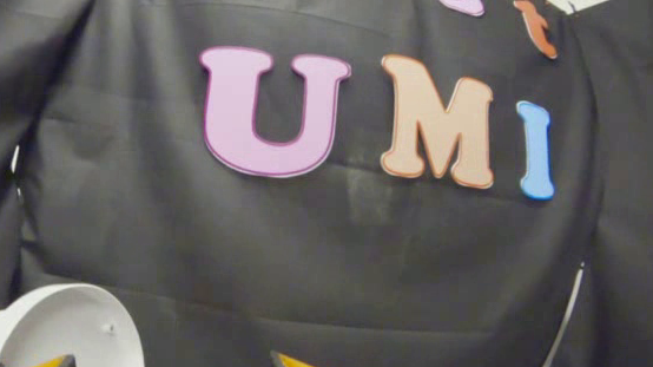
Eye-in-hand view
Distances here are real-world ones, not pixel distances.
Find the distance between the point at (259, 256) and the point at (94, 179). 373 mm
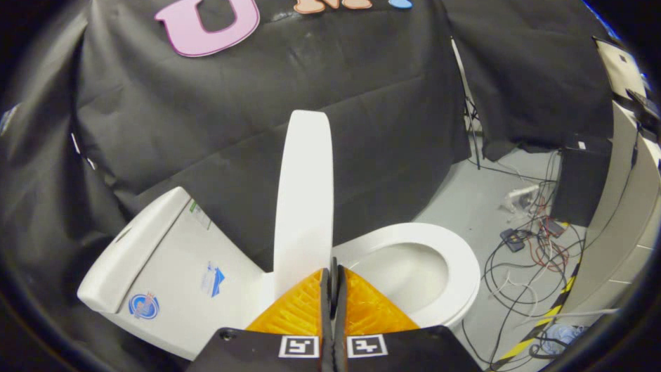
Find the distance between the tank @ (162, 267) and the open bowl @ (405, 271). 448 mm
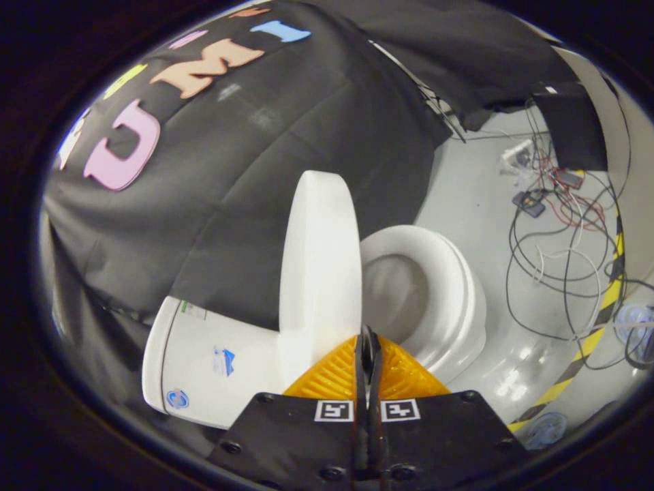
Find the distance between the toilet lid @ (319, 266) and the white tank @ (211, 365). 367 mm
